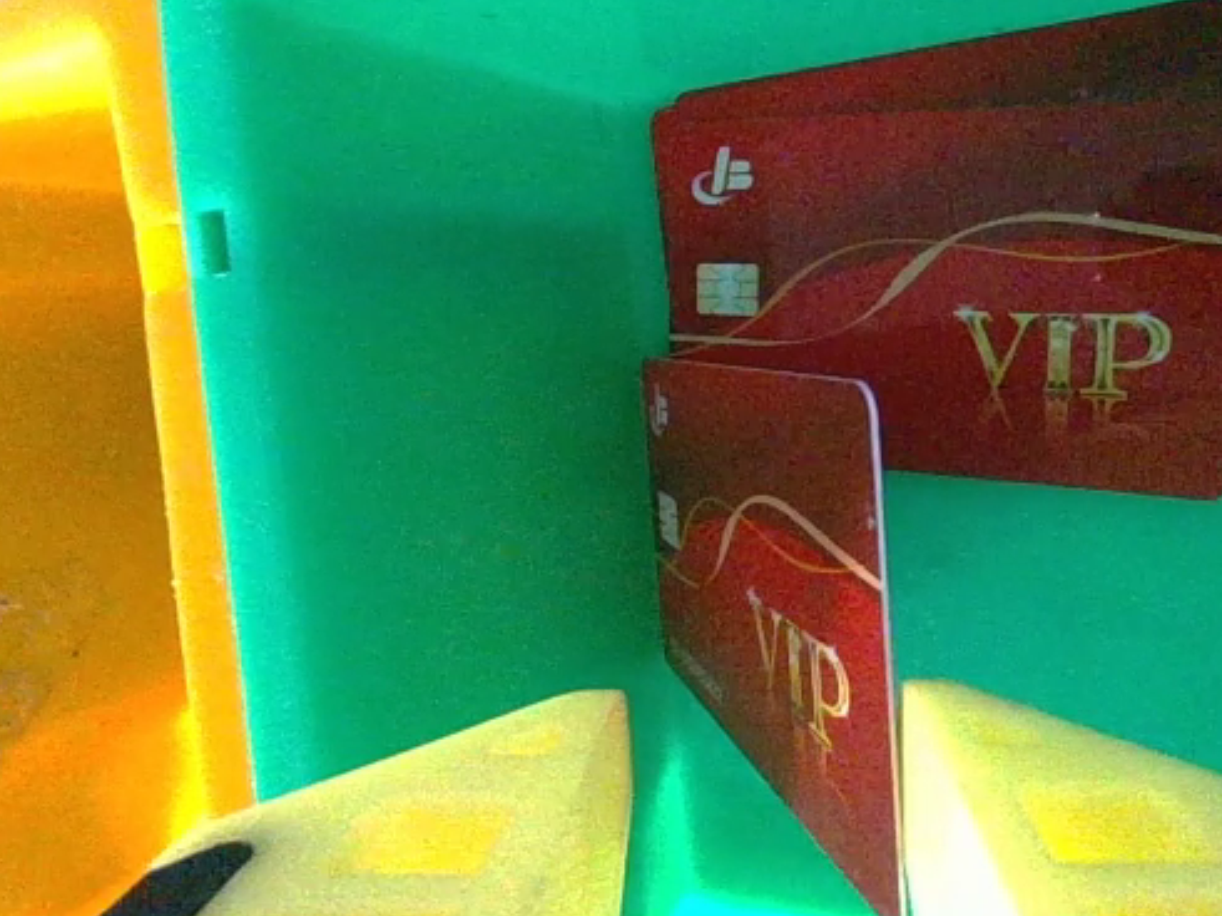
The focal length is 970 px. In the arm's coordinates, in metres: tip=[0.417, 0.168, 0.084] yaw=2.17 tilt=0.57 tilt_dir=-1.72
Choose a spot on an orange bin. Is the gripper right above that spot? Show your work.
Orange bin: at (95, 730)
Going straight down, the gripper lands at: (843, 655)
Error right in the image ≈ -0.168 m
Error up in the image ≈ -0.044 m
Image right, in the arm's axes = (cos(yaw), sin(yaw)) = (cos(2.17), sin(2.17)) = (-0.564, 0.826)
Image up, in the arm's axes = (-sin(yaw), cos(yaw)) = (-0.826, -0.564)
Move = error right × image right + error up × image up = -0.168 × (-0.564, 0.826) + (-0.044) × (-0.826, -0.564) = (0.131, -0.114) m
New position = tip + move = (0.417, 0.168) + (0.131, -0.114) = (0.548, 0.054) m
Distance to move = √(0.131² + (-0.114)²) = 0.174 m
Lined up (within 0.02 m)? 0.174 ≥ 0.02, so no
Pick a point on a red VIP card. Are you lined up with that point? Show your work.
Red VIP card: at (765, 456)
Going straight down, the gripper lands at: (843, 655)
Error right in the image ≈ -0.015 m
Error up in the image ≈ 0.020 m
Image right, in the arm's axes = (cos(yaw), sin(yaw)) = (cos(2.17), sin(2.17)) = (-0.564, 0.826)
Image up, in the arm's axes = (-sin(yaw), cos(yaw)) = (-0.826, -0.564)
Move = error right × image right + error up × image up = -0.015 × (-0.564, 0.826) + 0.020 × (-0.826, -0.564) = (-0.008, -0.024) m
New position = tip + move = (0.417, 0.168) + (-0.008, -0.024) = (0.409, 0.144) m
Distance to move = √((-0.008)² + (-0.024)²) = 0.025 m
Lined up (within 0.02 m)? 0.025 ≥ 0.02, so no
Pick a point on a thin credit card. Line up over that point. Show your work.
Thin credit card: at (1024, 270)
Going straight down, the gripper lands at: (843, 655)
Error right in the image ≈ 0.015 m
Error up in the image ≈ 0.044 m
Image right, in the arm's axes = (cos(yaw), sin(yaw)) = (cos(2.17), sin(2.17)) = (-0.564, 0.826)
Image up, in the arm's axes = (-sin(yaw), cos(yaw)) = (-0.826, -0.564)
Move = error right × image right + error up × image up = 0.015 × (-0.564, 0.826) + 0.044 × (-0.826, -0.564) = (-0.045, -0.012) m
New position = tip + move = (0.417, 0.168) + (-0.045, -0.012) = (0.372, 0.156) m
Distance to move = √((-0.045)² + (-0.012)²) = 0.047 m
Lined up already (within 0.02 m)? 0.047 ≥ 0.02, so no
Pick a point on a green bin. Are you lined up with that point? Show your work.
Green bin: at (431, 28)
Going straight down, the gripper lands at: (843, 655)
Error right in the image ≈ -0.042 m
Error up in the image ≈ 0.073 m
Image right, in the arm's axes = (cos(yaw), sin(yaw)) = (cos(2.17), sin(2.17)) = (-0.564, 0.826)
Image up, in the arm's axes = (-sin(yaw), cos(yaw)) = (-0.826, -0.564)
Move = error right × image right + error up × image up = -0.042 × (-0.564, 0.826) + 0.073 × (-0.826, -0.564) = (-0.037, -0.076) m
New position = tip + move = (0.417, 0.168) + (-0.037, -0.076) = (0.380, 0.092) m
Distance to move = √((-0.037)² + (-0.076)²) = 0.085 m
Lined up (within 0.02 m)? 0.085 ≥ 0.02, so no
